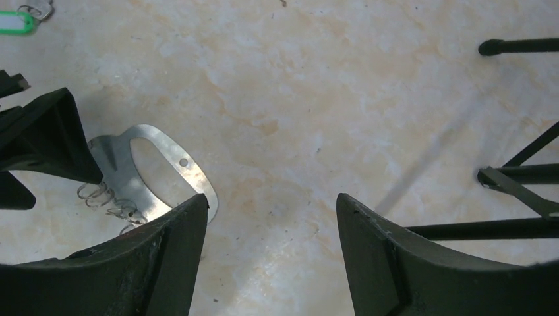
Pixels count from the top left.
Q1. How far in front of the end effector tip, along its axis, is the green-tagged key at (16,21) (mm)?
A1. 204 mm more.

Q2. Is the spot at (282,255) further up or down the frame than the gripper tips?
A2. In the frame, the spot at (282,255) appears further down.

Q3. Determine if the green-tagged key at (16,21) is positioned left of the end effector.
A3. yes

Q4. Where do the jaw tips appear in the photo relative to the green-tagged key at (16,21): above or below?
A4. In the photo, the jaw tips are below the green-tagged key at (16,21).

